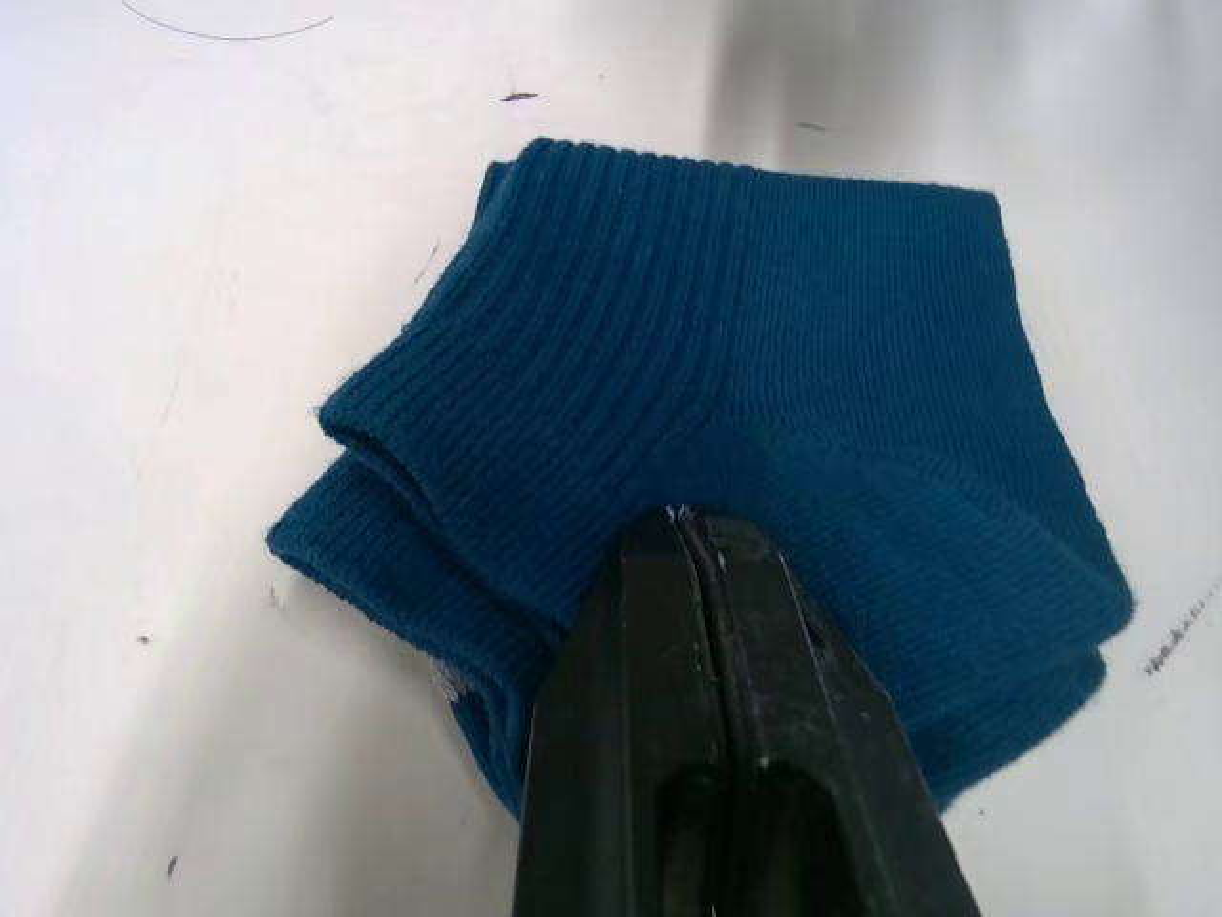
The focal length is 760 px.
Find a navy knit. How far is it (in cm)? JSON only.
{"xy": [791, 354], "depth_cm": 11.1}
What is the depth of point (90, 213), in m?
0.142
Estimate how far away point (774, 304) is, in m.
0.115
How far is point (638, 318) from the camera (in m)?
0.110
